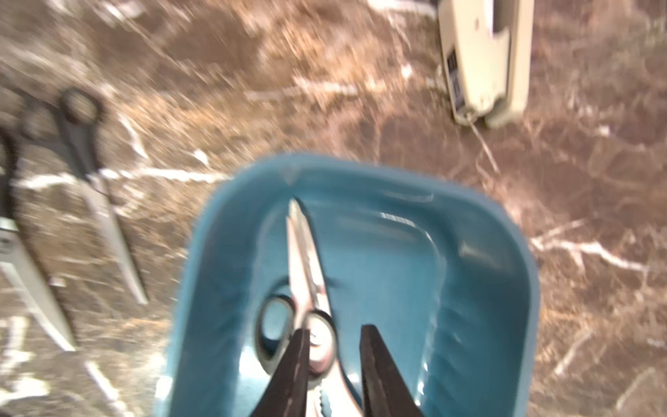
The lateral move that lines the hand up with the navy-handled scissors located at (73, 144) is 19.0 centimetres left.
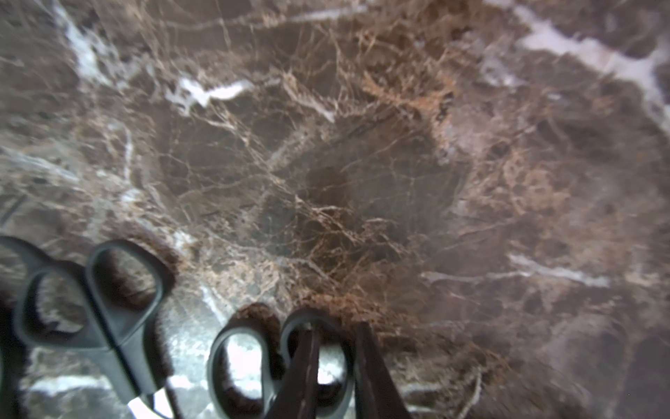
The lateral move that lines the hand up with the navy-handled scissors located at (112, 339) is 9.2 centimetres left.
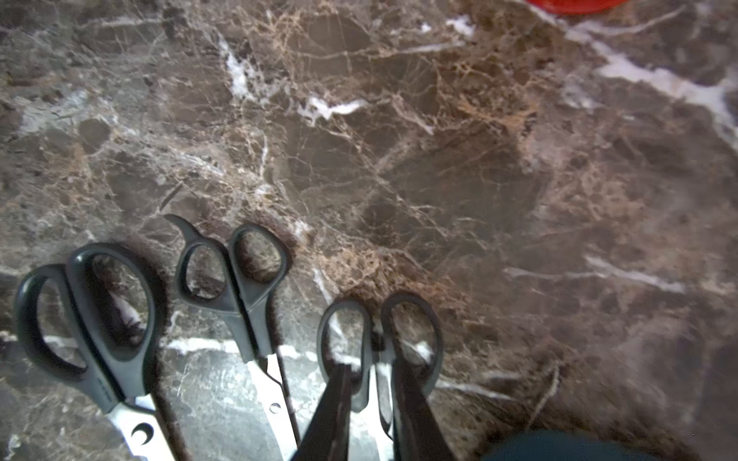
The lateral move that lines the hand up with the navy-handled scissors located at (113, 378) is 13.0 centimetres left.
